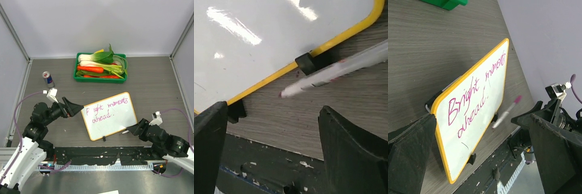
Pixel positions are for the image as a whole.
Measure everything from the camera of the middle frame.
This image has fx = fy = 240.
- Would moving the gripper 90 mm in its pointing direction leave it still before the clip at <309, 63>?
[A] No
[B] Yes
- A
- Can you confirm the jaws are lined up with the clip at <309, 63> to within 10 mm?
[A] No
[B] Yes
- A
